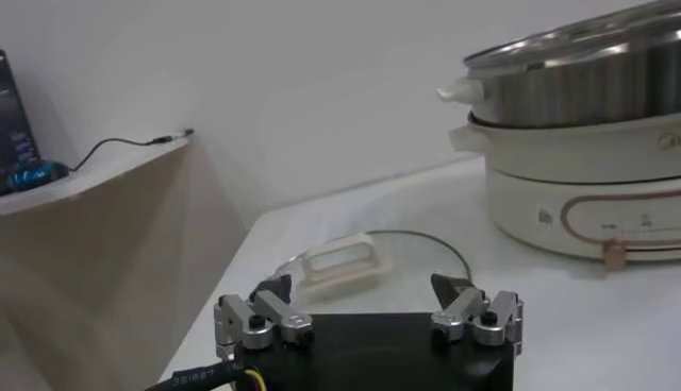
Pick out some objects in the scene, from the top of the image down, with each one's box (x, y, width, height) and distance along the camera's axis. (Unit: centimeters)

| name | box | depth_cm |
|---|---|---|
| white electric cooker | [438, 1, 243, 268] | 30.5 |
| stainless steel steamer pot | [438, 1, 243, 128] | 27.2 |
| black monitor | [0, 50, 40, 123] | 74.6 |

